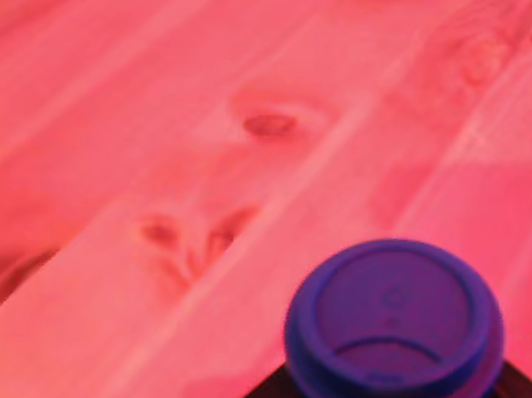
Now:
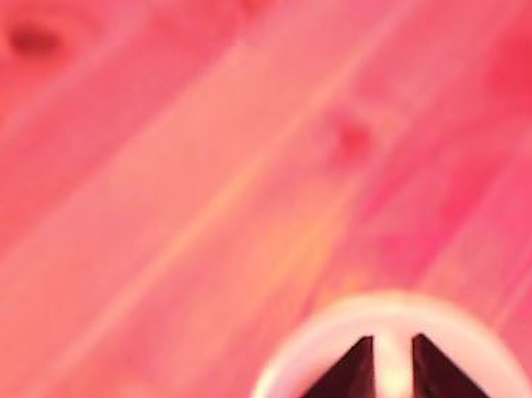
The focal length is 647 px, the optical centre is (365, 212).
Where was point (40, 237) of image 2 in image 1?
hidden
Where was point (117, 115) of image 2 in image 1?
[378, 196]
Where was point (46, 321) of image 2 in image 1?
out of view
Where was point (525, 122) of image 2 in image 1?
out of view
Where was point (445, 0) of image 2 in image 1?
out of view
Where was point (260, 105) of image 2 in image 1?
[519, 175]
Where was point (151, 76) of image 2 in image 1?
[400, 155]
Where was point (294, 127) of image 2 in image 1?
out of view
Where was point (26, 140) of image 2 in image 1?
[292, 229]
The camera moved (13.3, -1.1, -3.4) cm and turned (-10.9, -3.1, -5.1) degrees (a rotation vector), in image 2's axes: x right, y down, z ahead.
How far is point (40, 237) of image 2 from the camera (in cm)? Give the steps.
In image 1: hidden, so can't triangulate
Depth by eye ≈ 26.5 cm
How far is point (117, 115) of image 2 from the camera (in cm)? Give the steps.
In image 1: (378, 196)
Lens distortion: small
Without the rotation = (378, 196) rotated by (10.9, 3.1, 5.1) degrees = (421, 74)
Disparity in x = 421 - 117 = 304 px
Pixels from centre = 421 - 365 = 56 px
Depth = (focal length · move right - pixels from centre · move ahead) / disparity = (647 · 13.3 - 56 · (-3.4)) / 304 = (8605.1 - (-190.4)) / 304 = 8795.5 / 304 = 28.9 cm
